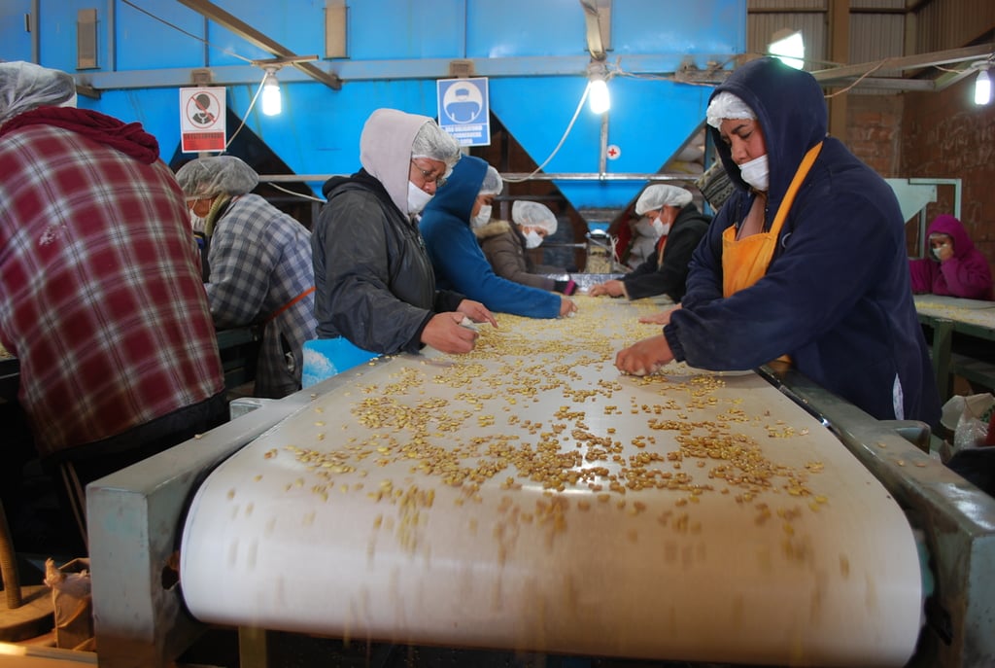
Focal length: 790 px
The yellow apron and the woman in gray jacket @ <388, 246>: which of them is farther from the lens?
The woman in gray jacket

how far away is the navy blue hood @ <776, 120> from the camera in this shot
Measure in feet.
5.6 feet

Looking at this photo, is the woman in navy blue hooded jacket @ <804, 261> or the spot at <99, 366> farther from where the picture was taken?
The spot at <99, 366>

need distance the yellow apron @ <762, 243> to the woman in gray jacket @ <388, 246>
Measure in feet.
3.2 feet

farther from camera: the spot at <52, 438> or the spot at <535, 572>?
The spot at <52, 438>

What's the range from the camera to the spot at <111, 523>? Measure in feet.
3.4 feet

